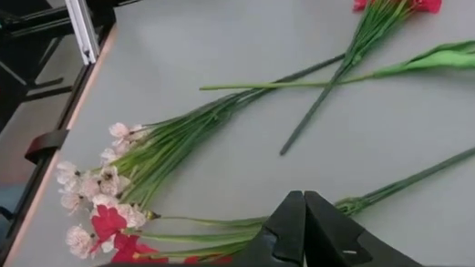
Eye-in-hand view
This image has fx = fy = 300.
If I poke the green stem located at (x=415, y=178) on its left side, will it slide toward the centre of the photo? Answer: No
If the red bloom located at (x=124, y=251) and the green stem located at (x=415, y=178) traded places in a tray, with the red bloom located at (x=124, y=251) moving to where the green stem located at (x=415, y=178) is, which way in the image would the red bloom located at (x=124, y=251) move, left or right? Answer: Right
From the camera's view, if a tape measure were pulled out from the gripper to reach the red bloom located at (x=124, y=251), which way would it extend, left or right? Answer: Left
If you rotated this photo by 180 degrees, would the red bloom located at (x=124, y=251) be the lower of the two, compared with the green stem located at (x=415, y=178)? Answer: No
